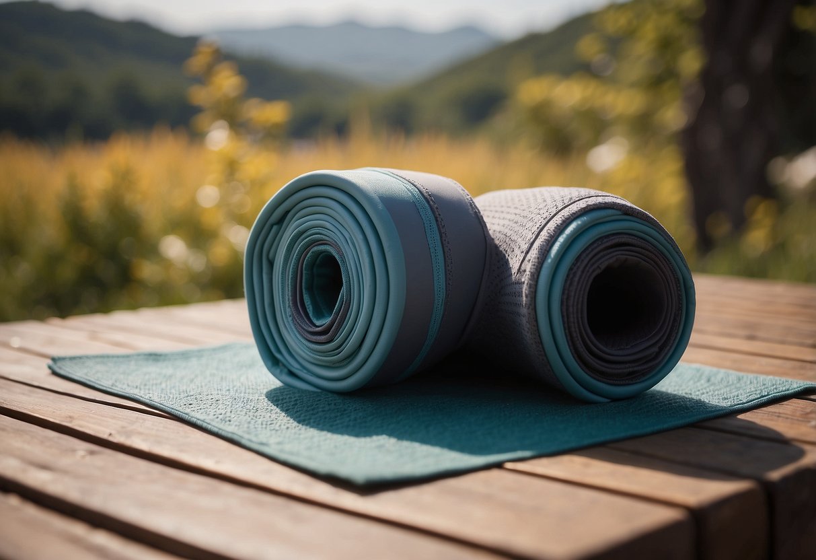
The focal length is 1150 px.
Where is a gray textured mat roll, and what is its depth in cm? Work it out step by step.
Pixel: (582, 291)
Opposite edges: (477, 196), (670, 370)
Apparent span = √((670 - 477)² + (370 - 196)²) = 260 px
True span ≈ 17.0 cm
Depth = focal length · true span / apparent span = 1150 · 17.0 / 260 = 75.2 cm
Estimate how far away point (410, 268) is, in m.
0.73
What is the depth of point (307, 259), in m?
0.79
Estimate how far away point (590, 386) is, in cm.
74.5
